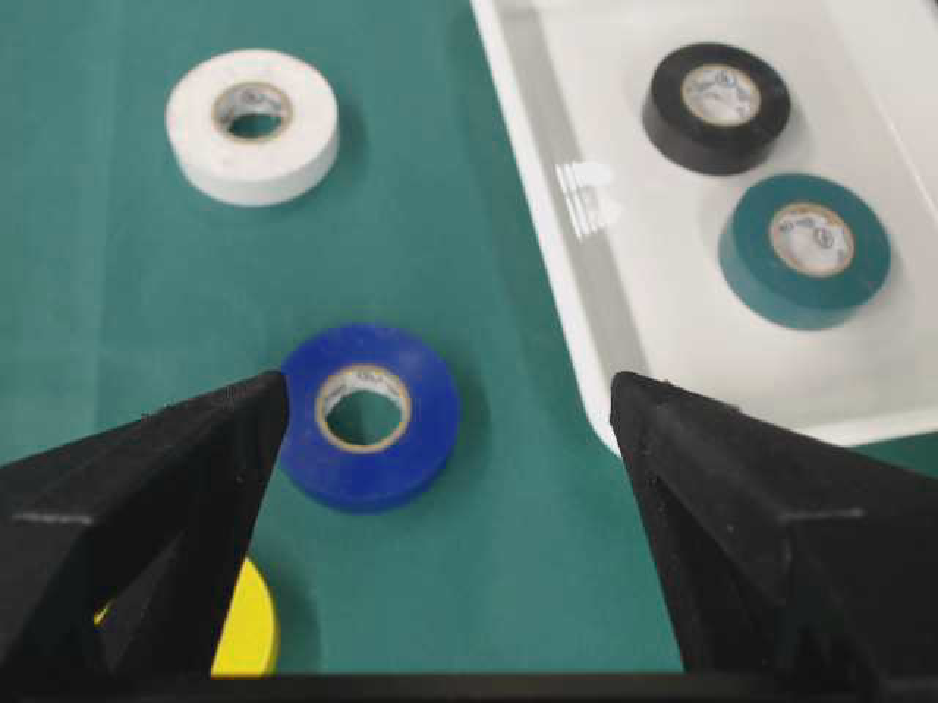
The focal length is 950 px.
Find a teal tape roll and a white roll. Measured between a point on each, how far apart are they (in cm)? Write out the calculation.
Teal tape roll: at (806, 257), depth ≈ 41.9 cm
White roll: at (266, 169), depth ≈ 41.7 cm
Offset across the image ≈ 24.1 cm
Depth offset = 41.9 - 41.7 = 0.2 cm
Distance = √(offset across the image² + depth offset²) = √(24.1² + 0.2²) = 24.1 cm
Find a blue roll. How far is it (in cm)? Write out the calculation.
Position in the image: (340, 362)
Edges: (368, 510), (371, 326)
Size in the image = √((371 - 368)² + (510 - 326)²) = 184 px
Physical size ≈ 7.5 cm
Depth = focal length · physical size / size in the image = 950 · 7.5 / 184 = 38.7 cm
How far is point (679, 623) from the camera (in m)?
0.125
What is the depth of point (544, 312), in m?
0.413
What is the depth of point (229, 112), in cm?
44.1
